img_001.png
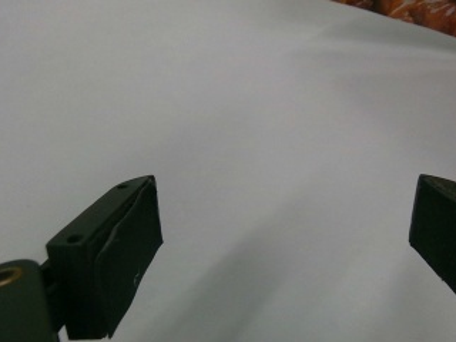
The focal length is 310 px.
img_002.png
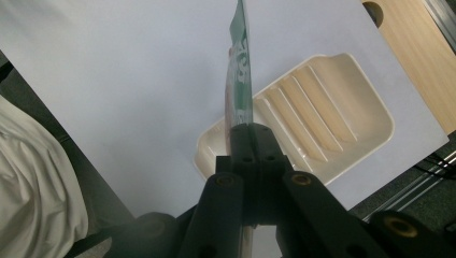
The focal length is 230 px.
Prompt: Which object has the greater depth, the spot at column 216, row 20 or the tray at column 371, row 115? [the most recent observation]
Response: The spot at column 216, row 20.

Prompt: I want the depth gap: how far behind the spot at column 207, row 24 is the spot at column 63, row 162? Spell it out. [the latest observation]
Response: Twelve centimetres.

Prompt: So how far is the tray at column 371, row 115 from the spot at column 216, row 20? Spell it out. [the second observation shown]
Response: Twenty-six centimetres.

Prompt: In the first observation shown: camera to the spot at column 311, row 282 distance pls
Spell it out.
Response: Fourteen centimetres.

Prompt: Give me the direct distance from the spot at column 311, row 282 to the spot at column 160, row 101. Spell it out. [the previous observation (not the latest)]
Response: Fourteen centimetres.

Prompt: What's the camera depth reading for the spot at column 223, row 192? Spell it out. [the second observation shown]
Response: Seven centimetres.

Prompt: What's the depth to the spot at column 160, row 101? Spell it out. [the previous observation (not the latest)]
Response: Twenty centimetres.

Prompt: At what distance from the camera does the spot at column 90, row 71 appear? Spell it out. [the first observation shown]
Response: Twenty-two centimetres.

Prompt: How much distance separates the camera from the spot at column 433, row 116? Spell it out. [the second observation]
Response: Thirty-eight centimetres.

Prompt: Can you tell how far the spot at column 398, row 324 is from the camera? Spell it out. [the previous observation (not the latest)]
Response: Thirteen centimetres.

